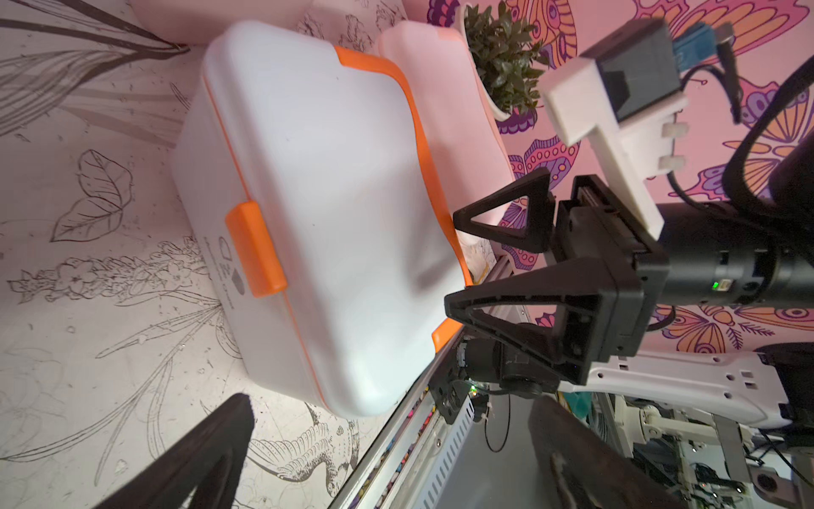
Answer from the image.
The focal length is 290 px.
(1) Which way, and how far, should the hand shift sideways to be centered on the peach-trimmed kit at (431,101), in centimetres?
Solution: 3.5 to the right
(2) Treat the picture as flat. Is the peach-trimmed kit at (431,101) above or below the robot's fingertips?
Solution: above
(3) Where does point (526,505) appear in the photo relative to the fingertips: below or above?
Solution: below
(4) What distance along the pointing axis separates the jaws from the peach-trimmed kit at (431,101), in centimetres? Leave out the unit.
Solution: 22.9
